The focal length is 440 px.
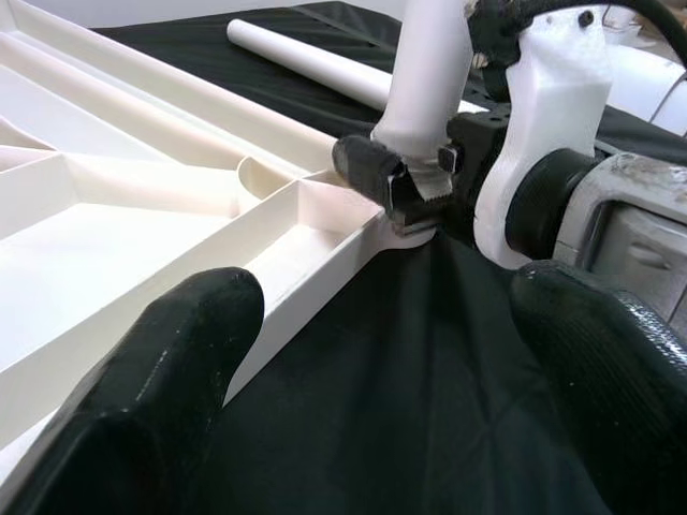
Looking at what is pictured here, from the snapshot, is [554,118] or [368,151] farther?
[368,151]

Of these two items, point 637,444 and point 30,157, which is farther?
point 30,157

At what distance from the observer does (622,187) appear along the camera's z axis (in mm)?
127

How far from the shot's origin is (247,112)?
0.29 meters

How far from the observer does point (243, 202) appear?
0.815 feet

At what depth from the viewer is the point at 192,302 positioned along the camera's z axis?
0.252 feet

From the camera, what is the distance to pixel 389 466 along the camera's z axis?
7.17 inches

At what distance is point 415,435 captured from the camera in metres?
0.19

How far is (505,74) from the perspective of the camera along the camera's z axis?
16.0cm

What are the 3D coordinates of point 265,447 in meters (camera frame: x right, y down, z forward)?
(-0.033, 0.079, 0.180)

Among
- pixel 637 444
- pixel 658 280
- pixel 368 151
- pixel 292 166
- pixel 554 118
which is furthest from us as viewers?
pixel 292 166

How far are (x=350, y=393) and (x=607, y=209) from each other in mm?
131

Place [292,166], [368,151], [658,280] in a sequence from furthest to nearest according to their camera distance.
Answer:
[292,166], [368,151], [658,280]

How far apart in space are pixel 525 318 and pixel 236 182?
19.2cm

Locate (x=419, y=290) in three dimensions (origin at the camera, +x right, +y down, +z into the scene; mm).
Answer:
(43, 19, 257)

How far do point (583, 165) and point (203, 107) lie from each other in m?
0.25

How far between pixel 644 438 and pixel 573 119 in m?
0.13

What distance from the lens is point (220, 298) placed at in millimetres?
82

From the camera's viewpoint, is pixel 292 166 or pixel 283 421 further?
pixel 292 166

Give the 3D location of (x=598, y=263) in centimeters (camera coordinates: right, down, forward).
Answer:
(8.1, 0.2, 13.9)

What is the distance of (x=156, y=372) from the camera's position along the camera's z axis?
0.200 ft

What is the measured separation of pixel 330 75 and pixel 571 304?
447 mm

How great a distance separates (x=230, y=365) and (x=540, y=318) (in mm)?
61
